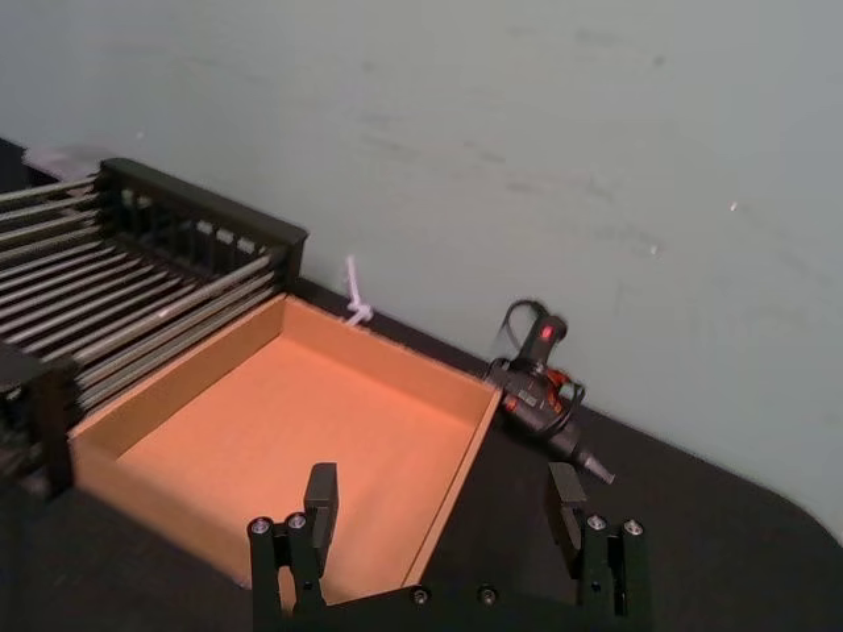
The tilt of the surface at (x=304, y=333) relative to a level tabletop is 86 deg.
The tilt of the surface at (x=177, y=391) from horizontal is 89 deg.
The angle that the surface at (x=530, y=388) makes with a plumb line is 61 deg.
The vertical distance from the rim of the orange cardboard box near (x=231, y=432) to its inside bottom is 37 mm.
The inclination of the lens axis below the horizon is 30 deg.
